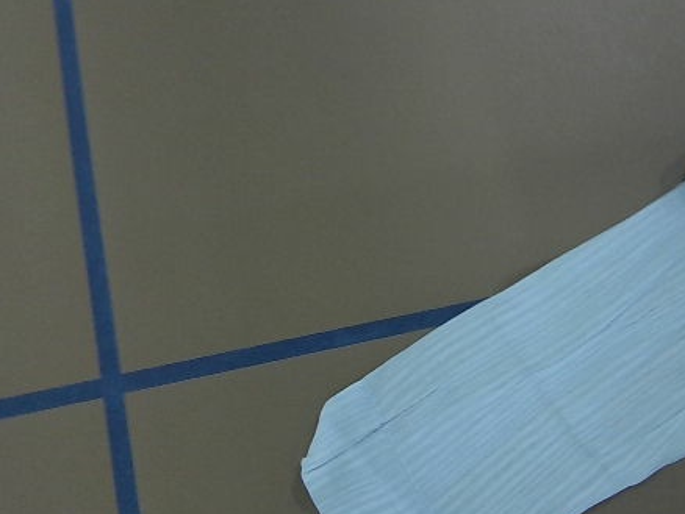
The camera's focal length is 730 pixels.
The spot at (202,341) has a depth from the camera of 0.39 m.
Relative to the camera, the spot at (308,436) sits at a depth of 0.38 m.
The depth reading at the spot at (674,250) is 0.42 m.
